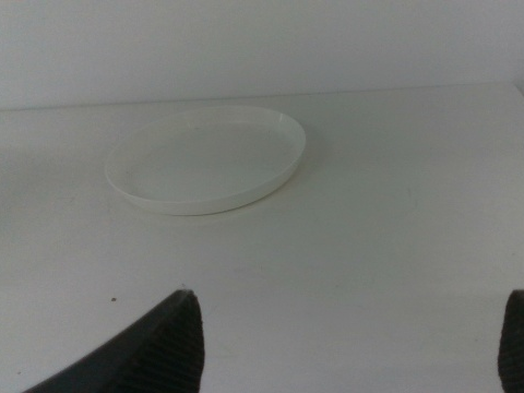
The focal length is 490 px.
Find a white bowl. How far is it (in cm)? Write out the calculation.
Pixel: (209, 161)
Opposite edges: (109, 183), (306, 139)
Size in pixels = sqrt((306 - 109)^2 + (183 - 139)^2) = 202 px
Actual size: about 18.4 cm
Depth = focal length * actual size / size in pixels = 490 * 18.4 / 202 = 44.6 cm
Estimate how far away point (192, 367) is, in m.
0.111
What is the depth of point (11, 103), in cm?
62.9
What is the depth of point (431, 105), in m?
0.571
